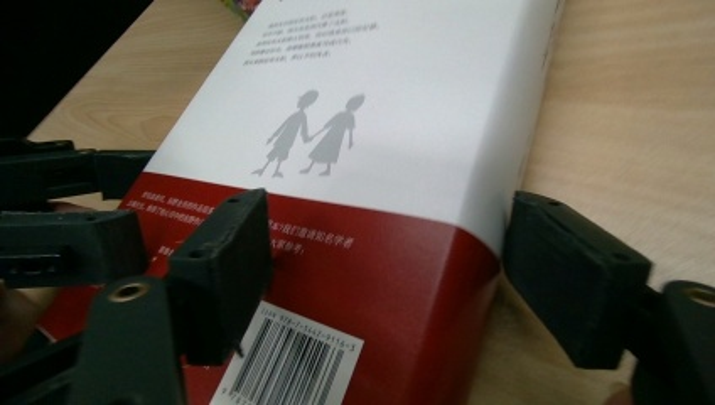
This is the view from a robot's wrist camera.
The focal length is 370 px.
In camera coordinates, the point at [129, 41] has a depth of 395 mm.
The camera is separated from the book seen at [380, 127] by 104 mm.
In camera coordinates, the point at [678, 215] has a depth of 104 mm.
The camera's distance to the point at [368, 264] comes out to 85 mm.
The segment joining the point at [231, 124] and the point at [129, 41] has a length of 345 mm.
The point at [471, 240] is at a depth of 91 mm.
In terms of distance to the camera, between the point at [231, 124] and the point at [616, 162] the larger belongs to the point at [231, 124].
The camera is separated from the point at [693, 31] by 129 mm.
